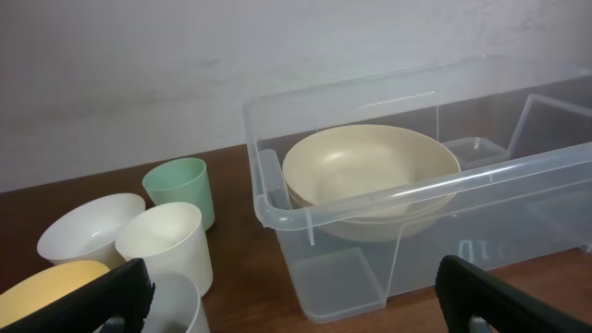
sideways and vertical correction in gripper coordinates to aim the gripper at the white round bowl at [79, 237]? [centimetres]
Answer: The gripper should go 29.2 cm to the left and 18.7 cm down.
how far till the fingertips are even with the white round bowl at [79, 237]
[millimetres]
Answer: Roughly 244 mm ahead of the tips.
